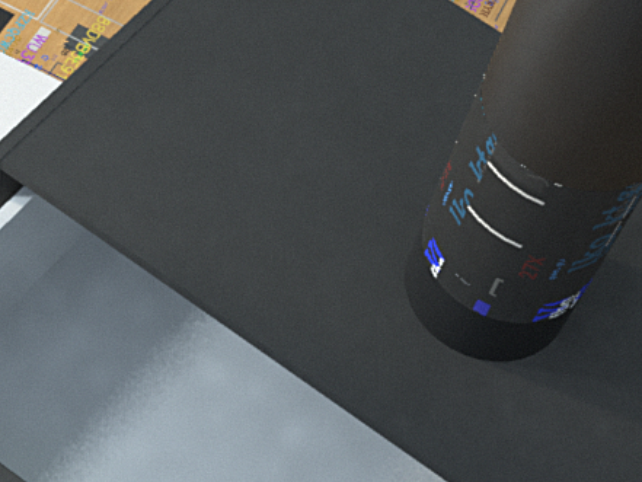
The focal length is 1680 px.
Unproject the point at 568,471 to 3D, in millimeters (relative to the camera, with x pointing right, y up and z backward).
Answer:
(121, -113, -824)

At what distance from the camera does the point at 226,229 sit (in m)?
0.864

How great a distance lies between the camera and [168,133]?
2.919 ft

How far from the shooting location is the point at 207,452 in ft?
3.087

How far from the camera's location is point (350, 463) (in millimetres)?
953

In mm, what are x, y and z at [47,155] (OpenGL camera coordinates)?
(-142, 45, -868)

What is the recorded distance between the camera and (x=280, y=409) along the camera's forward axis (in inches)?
37.93

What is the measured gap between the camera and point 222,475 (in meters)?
0.935

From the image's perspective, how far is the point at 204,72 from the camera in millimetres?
916

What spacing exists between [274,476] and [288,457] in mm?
15

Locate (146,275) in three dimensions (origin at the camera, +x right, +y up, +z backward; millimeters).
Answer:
(-104, -21, -995)

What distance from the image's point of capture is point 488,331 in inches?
32.52

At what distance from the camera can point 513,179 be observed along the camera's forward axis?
733mm

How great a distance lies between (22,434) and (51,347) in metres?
0.057
